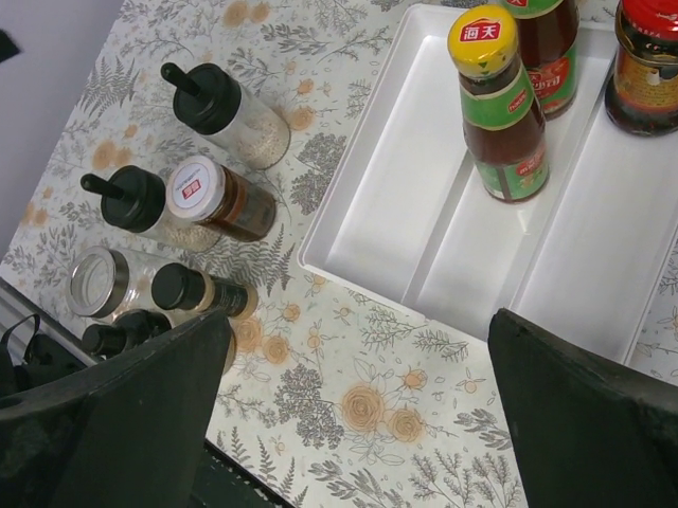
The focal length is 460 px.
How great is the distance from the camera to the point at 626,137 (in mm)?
354

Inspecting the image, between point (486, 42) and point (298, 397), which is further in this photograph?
point (298, 397)

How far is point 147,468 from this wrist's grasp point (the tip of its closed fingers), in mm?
74

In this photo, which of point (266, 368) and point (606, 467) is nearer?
point (606, 467)

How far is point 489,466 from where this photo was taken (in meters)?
0.35

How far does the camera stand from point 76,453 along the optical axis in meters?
0.07

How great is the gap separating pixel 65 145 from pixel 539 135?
680 mm

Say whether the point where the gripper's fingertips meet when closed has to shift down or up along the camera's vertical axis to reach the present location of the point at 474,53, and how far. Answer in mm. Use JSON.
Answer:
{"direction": "up", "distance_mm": 117}

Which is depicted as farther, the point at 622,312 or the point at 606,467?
the point at 622,312

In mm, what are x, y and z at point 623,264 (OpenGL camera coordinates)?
(215, -8, -335)

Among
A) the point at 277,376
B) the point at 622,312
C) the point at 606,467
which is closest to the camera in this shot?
the point at 606,467

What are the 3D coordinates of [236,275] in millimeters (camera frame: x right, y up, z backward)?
(-109, -24, -498)

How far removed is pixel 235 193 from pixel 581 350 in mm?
373

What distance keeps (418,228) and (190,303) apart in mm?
212

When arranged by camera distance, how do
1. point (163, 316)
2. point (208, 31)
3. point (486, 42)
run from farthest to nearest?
point (208, 31) → point (163, 316) → point (486, 42)

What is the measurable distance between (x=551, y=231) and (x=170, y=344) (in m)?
0.33

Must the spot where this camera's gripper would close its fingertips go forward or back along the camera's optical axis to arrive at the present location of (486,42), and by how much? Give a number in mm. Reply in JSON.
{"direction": "forward", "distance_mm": 67}

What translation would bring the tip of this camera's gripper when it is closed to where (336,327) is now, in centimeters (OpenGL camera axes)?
(-0.8, -4.9, -28.3)

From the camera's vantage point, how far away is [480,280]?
37.9 centimetres

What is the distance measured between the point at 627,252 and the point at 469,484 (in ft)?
0.71

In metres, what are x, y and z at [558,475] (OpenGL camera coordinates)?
(0.046, -0.047, -0.093)

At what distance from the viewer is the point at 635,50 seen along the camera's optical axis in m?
0.26

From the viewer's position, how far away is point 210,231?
503 mm

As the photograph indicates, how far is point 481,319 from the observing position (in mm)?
372

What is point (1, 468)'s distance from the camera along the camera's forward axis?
58 mm

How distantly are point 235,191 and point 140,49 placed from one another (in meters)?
0.38

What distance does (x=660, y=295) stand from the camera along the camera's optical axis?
1.055 feet
